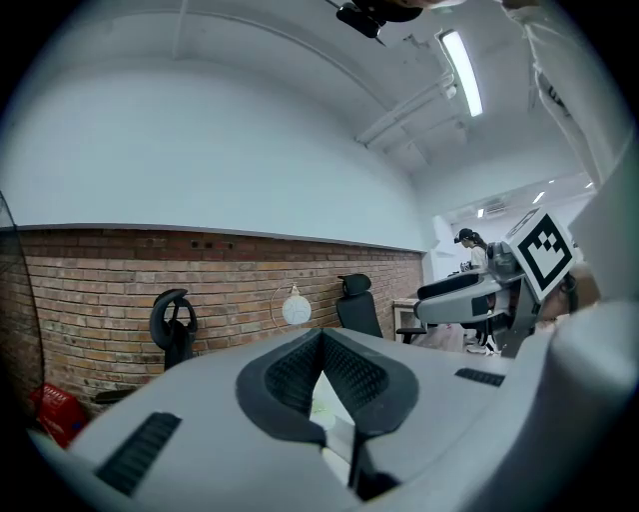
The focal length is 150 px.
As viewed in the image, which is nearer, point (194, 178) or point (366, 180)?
point (194, 178)

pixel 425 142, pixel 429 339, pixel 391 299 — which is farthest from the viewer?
pixel 425 142

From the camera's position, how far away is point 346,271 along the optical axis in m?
1.259

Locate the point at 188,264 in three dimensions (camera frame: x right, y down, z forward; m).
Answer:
(-0.667, 0.046, 0.613)

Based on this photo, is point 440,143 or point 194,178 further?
point 440,143

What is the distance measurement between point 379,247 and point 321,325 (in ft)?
3.157

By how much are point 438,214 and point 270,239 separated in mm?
2962

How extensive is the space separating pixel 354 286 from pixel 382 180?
148.9 centimetres

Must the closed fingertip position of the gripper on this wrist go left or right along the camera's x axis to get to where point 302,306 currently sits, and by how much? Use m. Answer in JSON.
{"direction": "left", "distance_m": 0.088}

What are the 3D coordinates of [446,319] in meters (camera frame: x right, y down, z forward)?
(0.133, 0.068, 0.124)

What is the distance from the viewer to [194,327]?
16.10 inches

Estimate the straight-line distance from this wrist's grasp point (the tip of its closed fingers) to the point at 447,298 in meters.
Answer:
0.127

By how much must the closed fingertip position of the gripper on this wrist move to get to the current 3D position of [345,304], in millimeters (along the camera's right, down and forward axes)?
(156, 266, 832)

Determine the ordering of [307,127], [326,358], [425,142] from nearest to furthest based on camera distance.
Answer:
[326,358] < [307,127] < [425,142]

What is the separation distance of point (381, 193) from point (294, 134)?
1.158 meters

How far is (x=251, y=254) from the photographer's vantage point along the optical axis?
2.698ft

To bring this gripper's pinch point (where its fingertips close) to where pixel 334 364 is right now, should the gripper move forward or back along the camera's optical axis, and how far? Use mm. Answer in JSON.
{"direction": "back", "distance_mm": 25}

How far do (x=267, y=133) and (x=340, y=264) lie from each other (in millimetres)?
1129

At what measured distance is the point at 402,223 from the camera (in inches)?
73.61

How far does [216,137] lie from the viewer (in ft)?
2.061

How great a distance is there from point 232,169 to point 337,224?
2.527ft

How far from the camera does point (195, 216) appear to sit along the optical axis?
558 mm

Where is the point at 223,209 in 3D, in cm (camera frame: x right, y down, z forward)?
(-47.3, -22.3, 63.9)

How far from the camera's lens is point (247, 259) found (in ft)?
2.636

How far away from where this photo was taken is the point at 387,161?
203.0 centimetres

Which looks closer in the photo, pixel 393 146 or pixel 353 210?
pixel 353 210

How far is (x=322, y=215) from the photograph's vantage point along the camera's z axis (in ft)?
3.333
